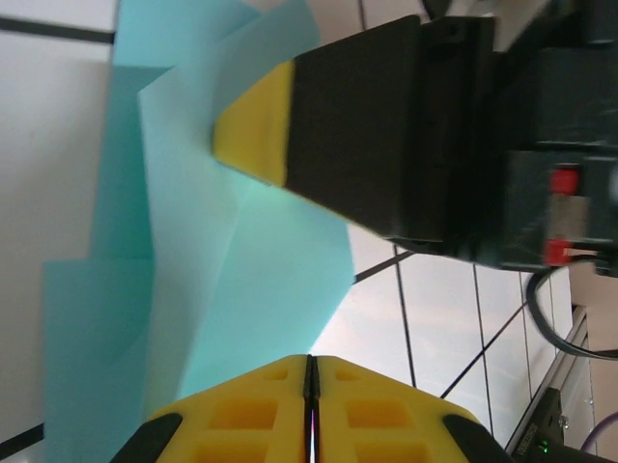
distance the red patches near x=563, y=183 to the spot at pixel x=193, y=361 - 11 cm
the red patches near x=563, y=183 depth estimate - 8 cm
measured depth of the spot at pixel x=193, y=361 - 12 cm
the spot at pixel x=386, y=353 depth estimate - 20 cm
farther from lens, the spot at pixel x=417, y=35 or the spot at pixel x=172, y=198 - the spot at pixel x=172, y=198
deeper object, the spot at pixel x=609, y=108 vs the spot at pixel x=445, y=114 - the spot at pixel x=445, y=114
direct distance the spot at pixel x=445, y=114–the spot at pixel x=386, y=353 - 14 cm
